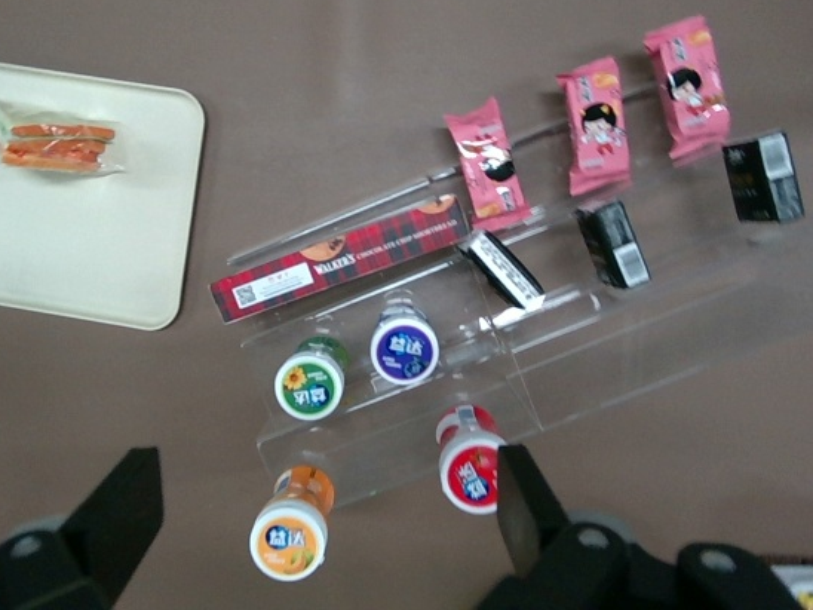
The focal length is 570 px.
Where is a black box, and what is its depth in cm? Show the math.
Position in the image: (760, 171)
Endpoints: (753, 140), (772, 220)
Apparent span = sqrt((772 - 753)^2 + (220 - 140)^2) = 82 px
Actual span ≈ 6.9 cm
Distance from the camera = focal length * actual span / apparent span = 570 * 6.9 / 82 = 48.0 cm
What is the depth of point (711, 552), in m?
0.09
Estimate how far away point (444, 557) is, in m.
0.64
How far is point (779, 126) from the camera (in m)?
0.60
